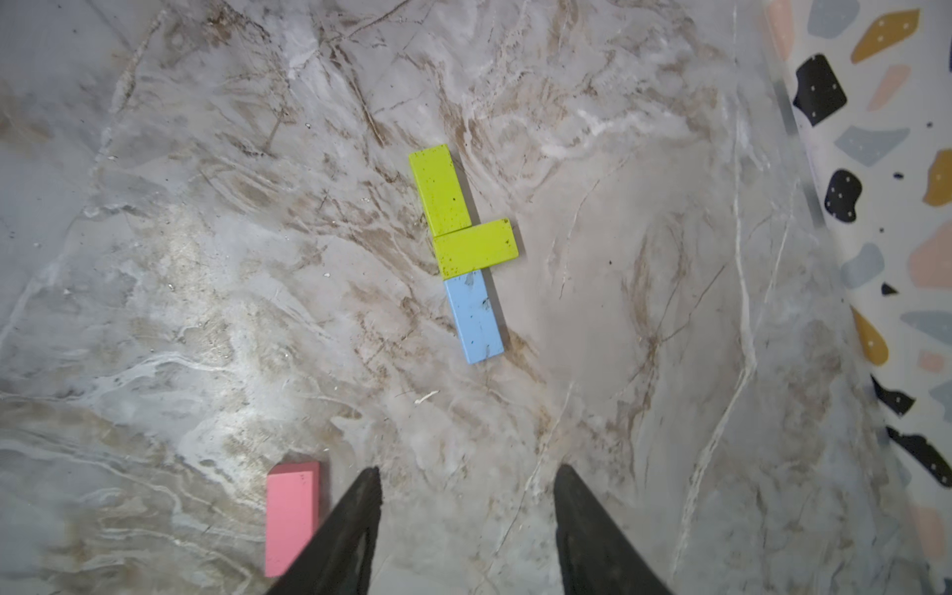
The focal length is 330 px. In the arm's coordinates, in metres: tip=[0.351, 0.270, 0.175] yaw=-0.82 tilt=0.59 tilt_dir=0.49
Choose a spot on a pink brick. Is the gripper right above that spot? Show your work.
Pink brick: pixel (292, 480)
Spot straight below the gripper: (435, 390)
Offset right in the picture: about -0.092 m
Offset up in the picture: about -0.051 m
Picture right, in the arm's axes = (cos(yaw), sin(yaw)) = (cos(-0.82), sin(-0.82)) = (0.682, -0.731)
Picture up, in the arm's axes = (-sin(yaw), cos(yaw)) = (0.731, 0.682)
Move = offset right * picture right + offset up * picture up = -0.092 * (0.682, -0.731) + (-0.051) * (0.731, 0.682) = (-0.100, 0.032) m
New position = tip + move = (0.351, 0.270) + (-0.100, 0.032) = (0.251, 0.302) m
Distance to move = sqrt((-0.100)^2 + 0.032^2) = 0.105 m
Lined up (within 0.02 m)? 0.105 >= 0.02, so no
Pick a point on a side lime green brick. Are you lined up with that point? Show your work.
Side lime green brick: pixel (431, 162)
Spot straight below the gripper: (435, 390)
Offset right in the picture: about -0.008 m
Offset up in the picture: about 0.156 m
Picture right, in the arm's axes = (cos(yaw), sin(yaw)) = (cos(-0.82), sin(-0.82)) = (0.682, -0.731)
Picture up, in the arm's axes = (-sin(yaw), cos(yaw)) = (0.731, 0.682)
Move = offset right * picture right + offset up * picture up = -0.008 * (0.682, -0.731) + 0.156 * (0.731, 0.682) = (0.109, 0.112) m
New position = tip + move = (0.351, 0.270) + (0.109, 0.112) = (0.460, 0.382) m
Distance to move = sqrt(0.109^2 + 0.112^2) = 0.156 m
Lined up (within 0.02 m)? 0.156 >= 0.02, so no
